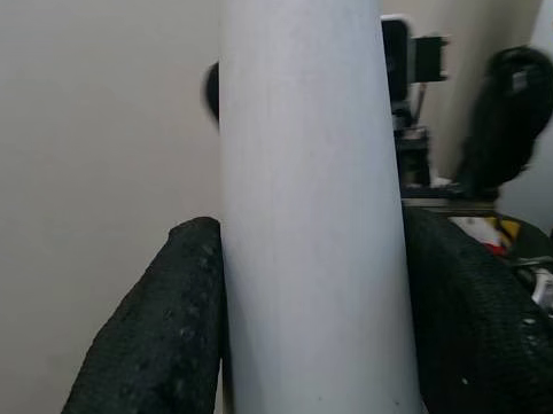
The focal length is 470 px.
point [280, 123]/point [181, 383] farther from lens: Point [280, 123]
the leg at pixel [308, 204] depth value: 0.081 m
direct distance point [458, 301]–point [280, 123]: 0.041 m
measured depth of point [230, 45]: 0.089 m
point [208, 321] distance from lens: 0.072 m
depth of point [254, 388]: 0.079 m
